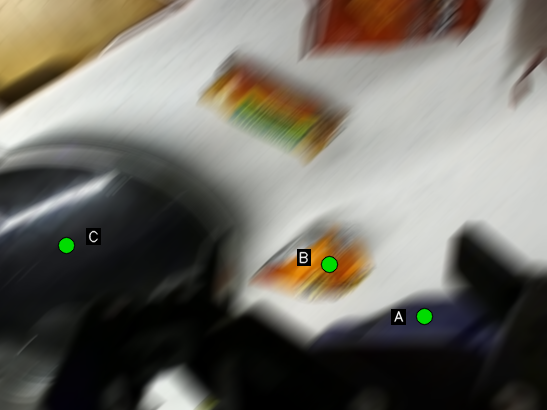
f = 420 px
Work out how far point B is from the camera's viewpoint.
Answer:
Depth: 42.3 cm.
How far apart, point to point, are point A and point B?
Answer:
Just about 19.6 cm.
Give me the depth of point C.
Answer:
39.9 cm, roughly.
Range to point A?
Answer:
Looks like 54.0 cm.
